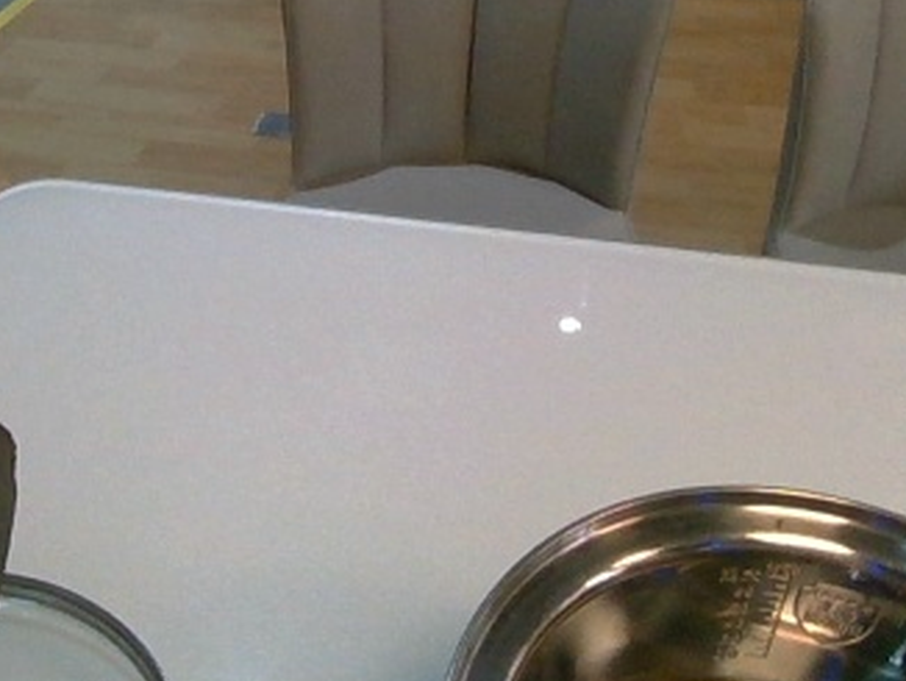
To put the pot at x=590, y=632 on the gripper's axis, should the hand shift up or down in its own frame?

down

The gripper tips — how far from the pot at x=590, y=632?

0.303 metres

